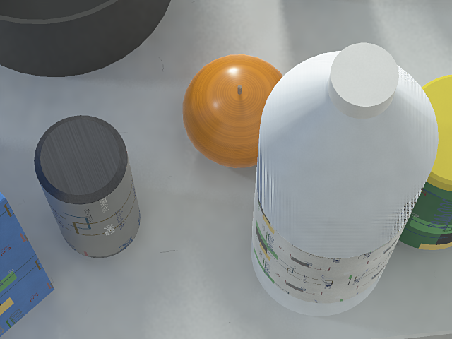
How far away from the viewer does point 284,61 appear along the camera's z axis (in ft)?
3.07

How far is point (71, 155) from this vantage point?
77.4cm

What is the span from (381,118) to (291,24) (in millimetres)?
338

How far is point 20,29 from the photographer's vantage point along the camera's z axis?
85.1 centimetres

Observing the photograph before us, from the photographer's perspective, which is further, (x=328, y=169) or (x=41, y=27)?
(x=41, y=27)

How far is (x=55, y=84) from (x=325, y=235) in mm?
303

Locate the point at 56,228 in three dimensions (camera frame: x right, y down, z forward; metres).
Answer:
(-0.112, 0.039, 0.900)

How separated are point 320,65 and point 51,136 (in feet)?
0.63

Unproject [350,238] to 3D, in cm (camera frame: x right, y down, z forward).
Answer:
(6.3, 3.5, 69.5)

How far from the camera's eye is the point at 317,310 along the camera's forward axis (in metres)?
0.86

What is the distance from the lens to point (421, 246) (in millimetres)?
883

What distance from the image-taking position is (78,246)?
87.2 cm

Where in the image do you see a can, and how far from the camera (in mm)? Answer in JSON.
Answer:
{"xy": [88, 185], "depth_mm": 769}

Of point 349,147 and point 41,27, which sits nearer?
point 349,147

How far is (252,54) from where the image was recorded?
0.94m

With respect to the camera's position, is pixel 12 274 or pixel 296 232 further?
pixel 12 274

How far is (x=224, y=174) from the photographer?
0.91m

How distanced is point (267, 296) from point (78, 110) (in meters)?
0.18
